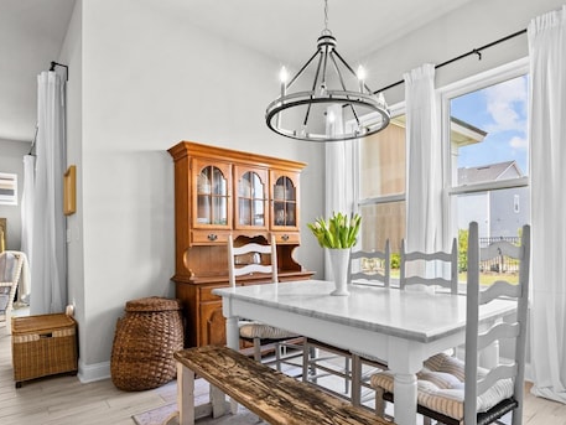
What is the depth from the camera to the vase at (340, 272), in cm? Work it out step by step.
Edges: (339, 249), (339, 296)
Physical span across the line of sight ~ 26.5 cm
Span in the image = 296 - 249 = 47 px
Focal length ~ 360 px
Distance from the camera = focal length * physical span / span in the image = 360 * 26.5 / 47 = 203.0 cm
